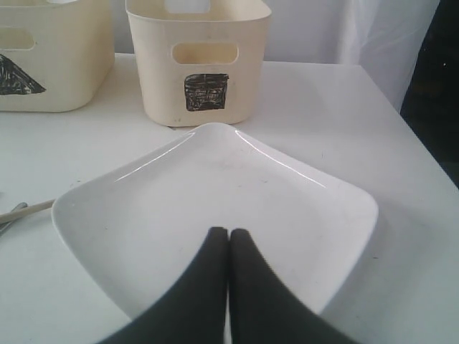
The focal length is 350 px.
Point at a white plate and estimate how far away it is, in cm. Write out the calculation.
Pixel: (134, 225)
Edge pixels: (55, 223), (376, 215)
Size in the image = sqrt((376 - 55)**2 + (223 - 215)**2) = 321 px
Actual size ~ 31.2 cm
Distance = focal length * actual size / size in the image = 350 * 31.2 / 321 = 34.0 cm
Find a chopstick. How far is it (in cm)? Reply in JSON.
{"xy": [16, 214], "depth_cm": 34.7}
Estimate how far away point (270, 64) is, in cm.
73.4
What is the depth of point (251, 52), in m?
0.447
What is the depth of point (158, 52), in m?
0.420
